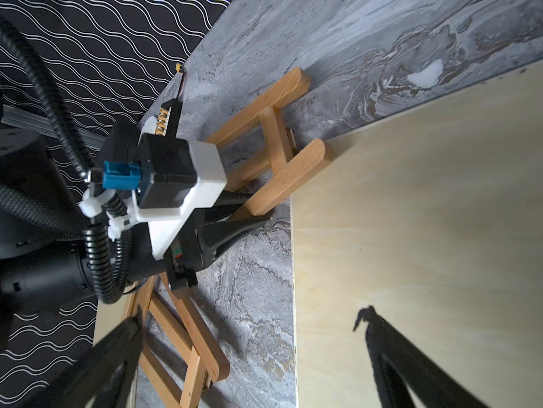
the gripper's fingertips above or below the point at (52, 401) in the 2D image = above
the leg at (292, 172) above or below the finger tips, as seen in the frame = above
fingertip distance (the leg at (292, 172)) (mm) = 136
